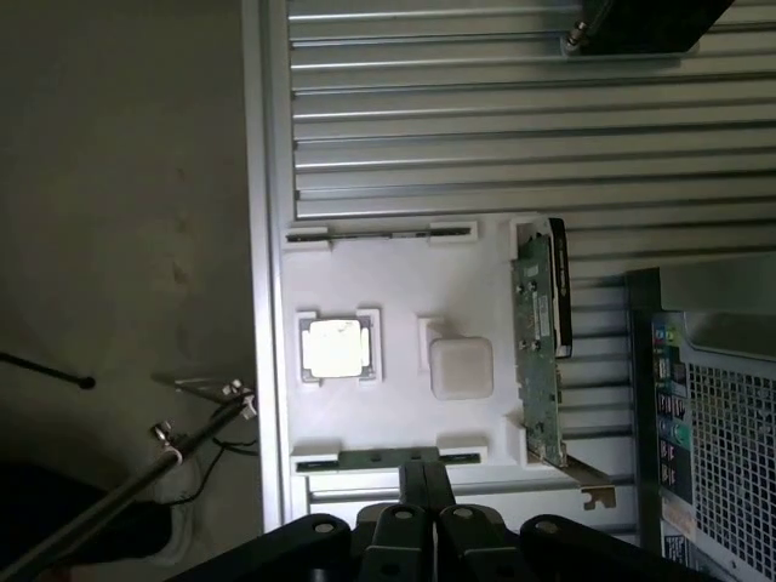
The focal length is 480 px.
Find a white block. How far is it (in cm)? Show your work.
Pixel: (461, 365)
Edges: (461, 337), (461, 399)
Apparent size = 399 - 337 = 62 px
True size: about 2.9 cm
Depth = focal length * true size / apparent size = 480 * 2.9 / 62 = 22.5 cm
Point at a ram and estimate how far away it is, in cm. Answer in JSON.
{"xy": [364, 458], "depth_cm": 35.5}
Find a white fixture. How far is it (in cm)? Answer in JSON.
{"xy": [400, 285], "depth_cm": 36.9}
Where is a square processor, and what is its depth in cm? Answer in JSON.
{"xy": [338, 349], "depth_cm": 35.5}
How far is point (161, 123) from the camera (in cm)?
124.8
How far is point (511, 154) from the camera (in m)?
0.38
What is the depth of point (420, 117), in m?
0.38
